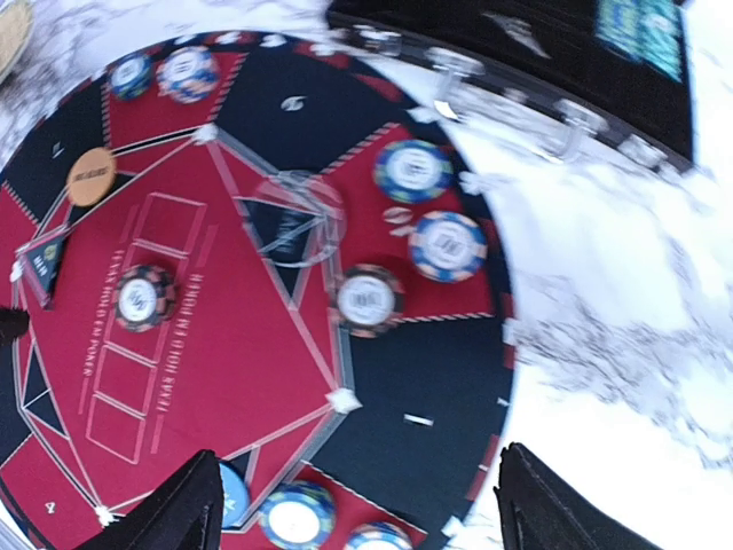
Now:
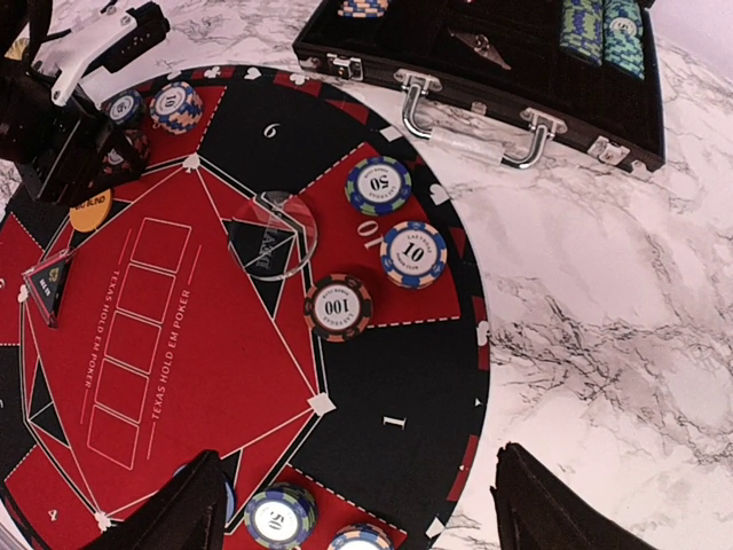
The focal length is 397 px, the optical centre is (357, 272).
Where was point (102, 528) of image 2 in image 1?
[104, 523]
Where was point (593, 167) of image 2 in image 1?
[625, 166]
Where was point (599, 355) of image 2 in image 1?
[621, 358]
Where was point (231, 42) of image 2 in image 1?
[249, 7]
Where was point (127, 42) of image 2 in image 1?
moved
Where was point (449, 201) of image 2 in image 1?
[482, 191]
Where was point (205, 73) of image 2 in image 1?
[219, 39]
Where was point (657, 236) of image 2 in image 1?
[681, 241]
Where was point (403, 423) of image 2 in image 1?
[428, 422]
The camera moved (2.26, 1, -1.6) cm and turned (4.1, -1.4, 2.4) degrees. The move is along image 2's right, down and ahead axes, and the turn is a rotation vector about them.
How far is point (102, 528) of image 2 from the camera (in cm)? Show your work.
Same point in image 1: (104, 523)
Lens distortion: too large to triangulate
Estimated depth: about 21.7 cm
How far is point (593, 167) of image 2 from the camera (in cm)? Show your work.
Same point in image 1: (625, 166)
Lens distortion: too large to triangulate
Estimated depth: about 26.1 cm
